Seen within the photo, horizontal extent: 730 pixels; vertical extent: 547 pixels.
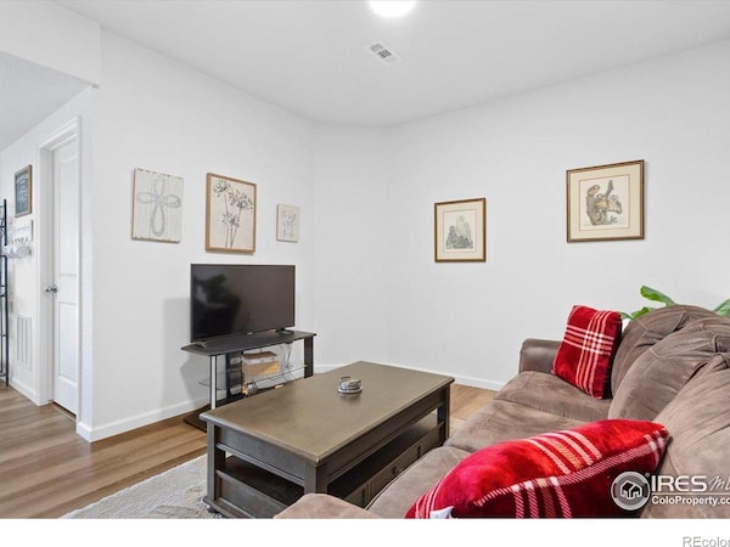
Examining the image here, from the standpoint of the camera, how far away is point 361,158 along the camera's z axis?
14.2 ft

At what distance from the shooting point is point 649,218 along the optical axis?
113 inches

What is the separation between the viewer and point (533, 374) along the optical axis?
89.6 inches

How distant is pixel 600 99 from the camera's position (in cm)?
307

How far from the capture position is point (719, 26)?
2464 mm

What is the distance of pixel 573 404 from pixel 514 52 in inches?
96.5

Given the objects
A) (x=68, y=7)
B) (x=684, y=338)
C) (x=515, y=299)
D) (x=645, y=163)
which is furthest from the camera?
(x=515, y=299)

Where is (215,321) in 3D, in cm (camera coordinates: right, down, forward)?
(-113, 36, 297)

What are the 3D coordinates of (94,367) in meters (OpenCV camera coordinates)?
(-1.76, 0.61, 2.56)

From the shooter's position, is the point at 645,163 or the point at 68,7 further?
the point at 645,163

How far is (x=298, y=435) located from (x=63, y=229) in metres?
2.90

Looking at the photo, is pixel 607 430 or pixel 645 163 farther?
pixel 645 163

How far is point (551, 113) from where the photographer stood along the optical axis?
130 inches

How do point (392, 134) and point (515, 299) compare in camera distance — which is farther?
point (392, 134)

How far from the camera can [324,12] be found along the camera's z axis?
241 centimetres

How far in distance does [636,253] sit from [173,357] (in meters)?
3.63

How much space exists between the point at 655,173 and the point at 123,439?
418 centimetres

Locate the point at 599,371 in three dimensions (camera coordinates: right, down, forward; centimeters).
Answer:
(121, 51, 199)

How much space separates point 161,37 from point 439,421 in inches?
123

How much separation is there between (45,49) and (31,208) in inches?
65.4

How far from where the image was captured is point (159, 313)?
9.50 feet

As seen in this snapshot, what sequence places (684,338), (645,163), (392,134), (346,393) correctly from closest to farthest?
(684,338)
(346,393)
(645,163)
(392,134)

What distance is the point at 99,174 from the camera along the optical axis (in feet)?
8.46
